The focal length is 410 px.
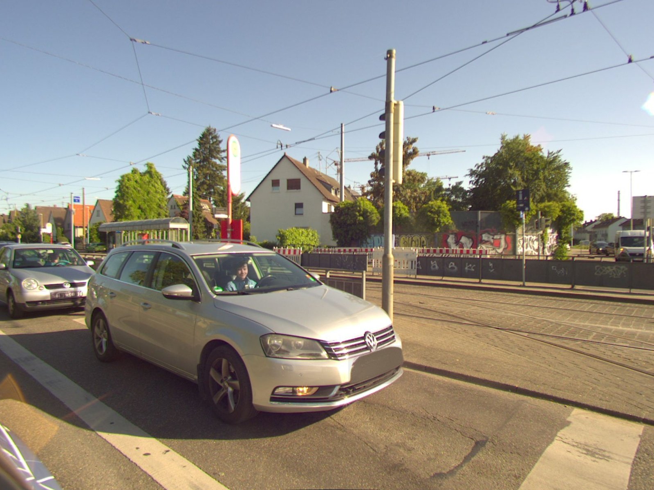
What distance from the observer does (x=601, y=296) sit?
1139cm

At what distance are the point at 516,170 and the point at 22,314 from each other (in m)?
50.2

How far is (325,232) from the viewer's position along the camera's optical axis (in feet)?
152

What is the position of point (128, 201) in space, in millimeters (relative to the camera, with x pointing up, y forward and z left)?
(5930, 57498, 27774)

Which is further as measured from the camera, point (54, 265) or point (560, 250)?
point (560, 250)

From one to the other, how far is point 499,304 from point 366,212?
64.4ft

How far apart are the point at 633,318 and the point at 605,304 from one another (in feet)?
6.08

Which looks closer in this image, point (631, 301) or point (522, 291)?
point (631, 301)

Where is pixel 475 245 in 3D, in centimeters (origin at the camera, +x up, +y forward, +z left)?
(-2, 2786, -1026)

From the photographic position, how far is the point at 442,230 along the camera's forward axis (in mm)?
27992

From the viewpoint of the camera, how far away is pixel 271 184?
4868 centimetres

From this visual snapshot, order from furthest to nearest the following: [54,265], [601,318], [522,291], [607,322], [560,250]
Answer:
[560,250] > [522,291] > [54,265] > [601,318] > [607,322]

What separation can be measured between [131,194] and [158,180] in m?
5.53

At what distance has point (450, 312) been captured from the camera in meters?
9.02

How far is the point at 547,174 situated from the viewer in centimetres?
4803

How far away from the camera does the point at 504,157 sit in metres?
47.4

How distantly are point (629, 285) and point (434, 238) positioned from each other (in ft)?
55.4

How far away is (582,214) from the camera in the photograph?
3319 cm

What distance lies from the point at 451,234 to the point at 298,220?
75.1 feet

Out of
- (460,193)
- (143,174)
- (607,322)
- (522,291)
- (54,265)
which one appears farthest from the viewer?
(143,174)

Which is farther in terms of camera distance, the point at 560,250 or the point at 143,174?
the point at 143,174

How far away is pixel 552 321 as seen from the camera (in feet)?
26.6

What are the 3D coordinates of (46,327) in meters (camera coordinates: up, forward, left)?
(-1.51, 7.76, 5.25)
